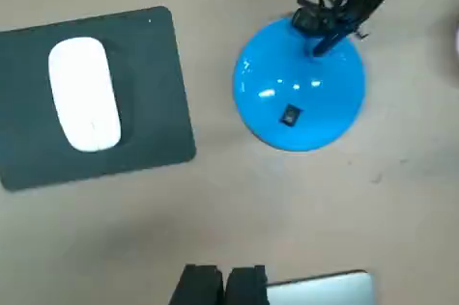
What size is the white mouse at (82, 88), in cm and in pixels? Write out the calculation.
Physical span ≈ 11.0 cm
Endpoints: (72, 39), (95, 150)
Span in the image = √((95 - 72)² + (150 - 39)²) = 113 px
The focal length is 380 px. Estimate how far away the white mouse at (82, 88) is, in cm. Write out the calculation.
Depth = focal length × physical span / span in the image = 380 × 11.0 / 113 = 37.0 cm
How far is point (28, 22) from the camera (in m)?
0.374
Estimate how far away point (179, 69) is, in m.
0.385
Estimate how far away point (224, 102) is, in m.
0.391
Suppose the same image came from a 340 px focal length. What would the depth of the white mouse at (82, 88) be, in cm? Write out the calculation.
Depth = focal length × physical span / span in the image = 340 × 11.0 / 113 = 33.1 cm
